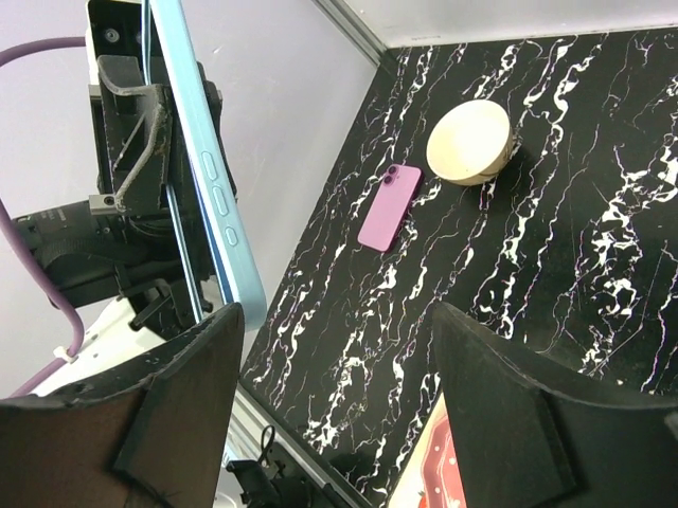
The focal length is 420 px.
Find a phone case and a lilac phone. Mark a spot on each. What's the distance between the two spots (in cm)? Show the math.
Phone case: pixel (238, 279), depth ≈ 14.2 cm
Lilac phone: pixel (400, 180), depth ≈ 68.2 cm
Gap in the image plane ≈ 18.8 cm
Depth gap = 68.2 - 14.2 = 54.0 cm
Total distance = √(gap in the image plane² + depth gap²) = √(18.8² + 54.0²) = 57.2 cm
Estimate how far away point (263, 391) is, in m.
0.755
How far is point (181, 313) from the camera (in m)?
0.322
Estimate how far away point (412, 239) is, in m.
0.640
